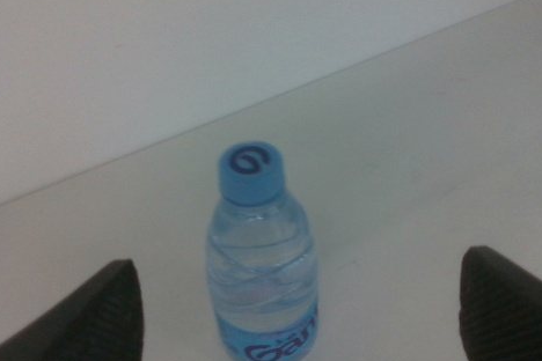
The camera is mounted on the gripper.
Q: i need the depth for the bottle
[cm] No need to be exact.
A: roughly 26 cm
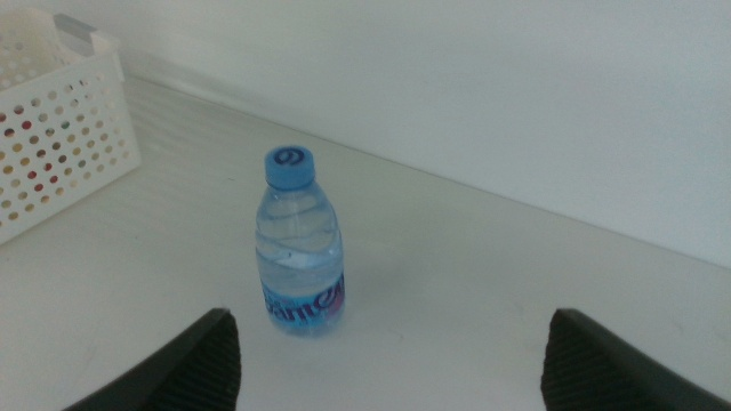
Q: i need the depth for the bottle
[cm] No need to be exact.
A: roughly 33 cm
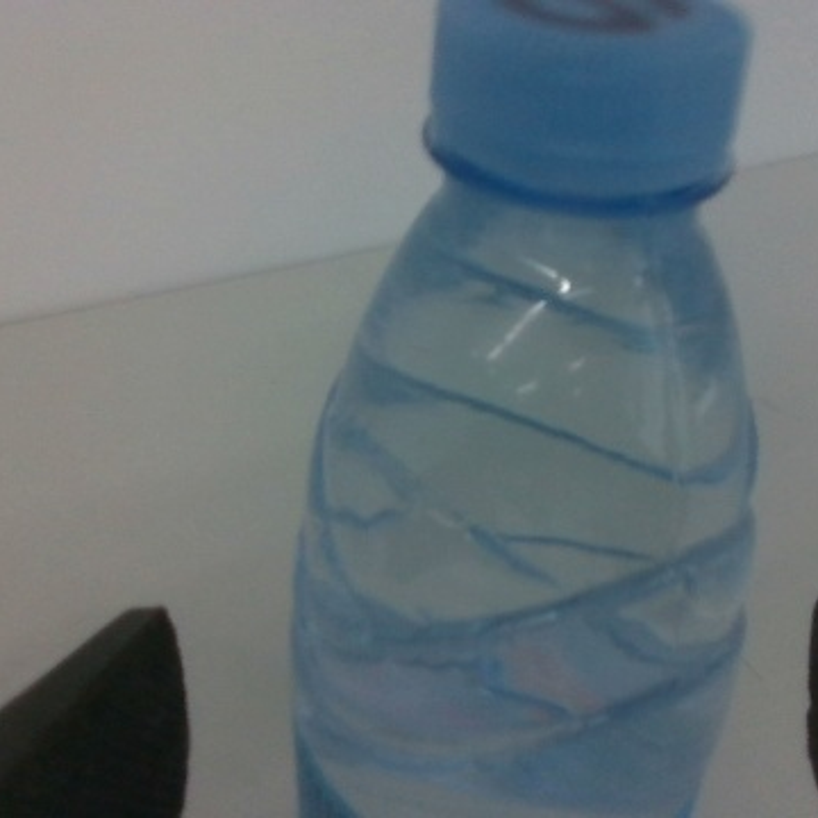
Q: i need the depth for the bottle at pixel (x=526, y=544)
[cm] No need to be exact.
A: roughly 27 cm
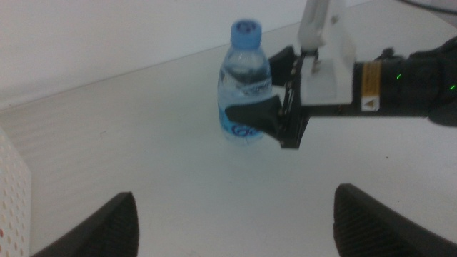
Q: i need the depth for the bottle
[cm] No need to be exact.
A: roughly 34 cm
